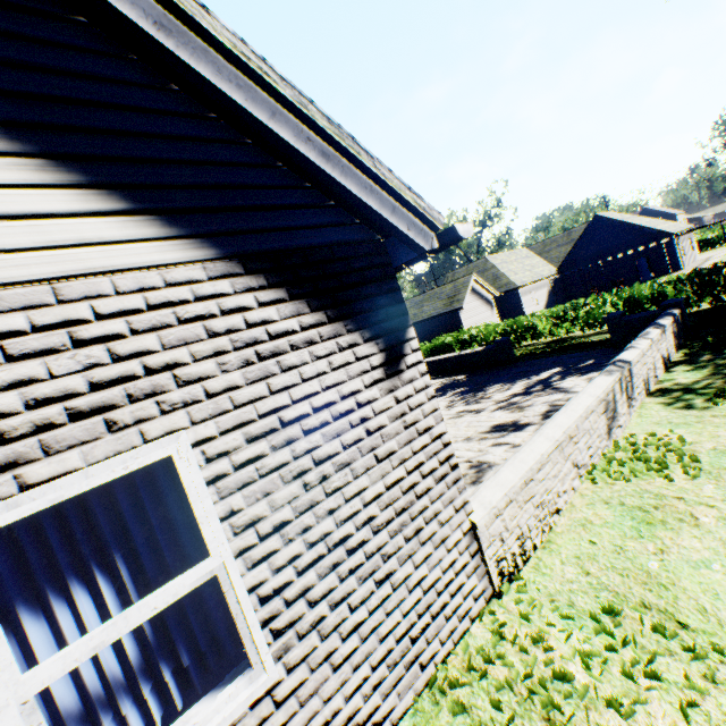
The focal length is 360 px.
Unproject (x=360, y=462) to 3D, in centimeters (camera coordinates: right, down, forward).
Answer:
(-2, 76, 278)

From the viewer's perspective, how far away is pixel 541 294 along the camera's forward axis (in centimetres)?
3753

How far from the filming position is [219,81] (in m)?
2.09

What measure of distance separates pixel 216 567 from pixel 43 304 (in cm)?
168

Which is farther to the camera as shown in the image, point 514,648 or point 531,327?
point 531,327

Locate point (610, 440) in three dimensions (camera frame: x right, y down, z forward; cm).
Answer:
(379, 119, 555)

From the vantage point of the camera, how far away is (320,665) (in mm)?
2355

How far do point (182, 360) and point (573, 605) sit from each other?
3677 millimetres

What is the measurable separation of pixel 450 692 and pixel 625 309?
68.2ft

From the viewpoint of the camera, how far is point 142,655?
6.97 ft

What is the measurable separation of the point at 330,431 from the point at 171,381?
3.64 ft

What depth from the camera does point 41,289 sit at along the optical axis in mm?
1793

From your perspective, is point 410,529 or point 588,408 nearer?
point 410,529

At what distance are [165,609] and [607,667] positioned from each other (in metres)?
2.99

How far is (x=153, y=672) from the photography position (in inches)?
84.2

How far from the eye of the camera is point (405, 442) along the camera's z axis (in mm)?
3088

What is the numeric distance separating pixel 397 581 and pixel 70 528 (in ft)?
7.20

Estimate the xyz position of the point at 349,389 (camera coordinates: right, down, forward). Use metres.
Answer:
(-0.10, 0.21, 2.82)

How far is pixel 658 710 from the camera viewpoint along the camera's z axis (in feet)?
7.35

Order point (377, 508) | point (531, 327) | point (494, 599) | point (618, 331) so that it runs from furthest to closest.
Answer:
1. point (531, 327)
2. point (618, 331)
3. point (494, 599)
4. point (377, 508)

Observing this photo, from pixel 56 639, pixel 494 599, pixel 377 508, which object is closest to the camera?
pixel 56 639

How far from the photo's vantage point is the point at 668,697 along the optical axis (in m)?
2.30

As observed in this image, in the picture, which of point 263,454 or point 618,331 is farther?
point 618,331
